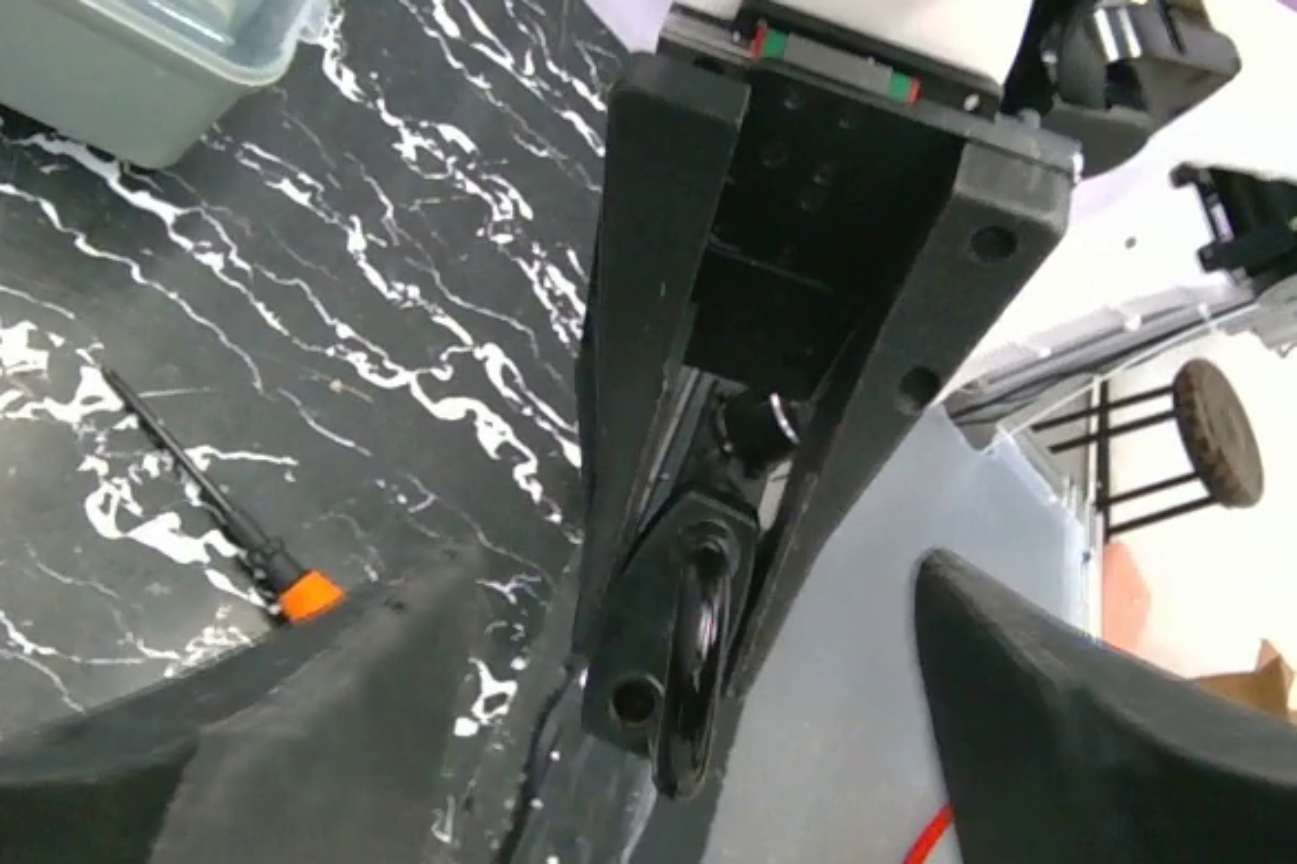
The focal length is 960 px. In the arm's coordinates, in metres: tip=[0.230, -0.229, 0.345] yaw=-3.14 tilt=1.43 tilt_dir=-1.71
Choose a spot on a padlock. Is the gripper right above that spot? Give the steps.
Padlock: pixel (697, 610)
Spot straight below the gripper: (92, 786)
Offset right in the picture ≈ 0.025 m
Offset up in the picture ≈ 0.004 m
Picture right, in the arm's axes = (cos(yaw), sin(yaw)) = (cos(-3.14), sin(-3.14)) = (-1.000, -0.002)
Picture up, in the arm's axes = (-sin(yaw), cos(yaw)) = (0.002, -1.000)
Move = offset right × picture right + offset up × picture up = 0.025 × (-1.000, -0.002) + 0.004 × (0.002, -1.000) = (-0.025, -0.004) m
Goal = tip + move = (0.230, -0.229) + (-0.025, -0.004) = (0.205, -0.233) m
Length of the move = √((-0.025)² + (-0.004)²) = 0.025 m
Lined up (within 0.02 m)? 0.025 ≥ 0.02, so no
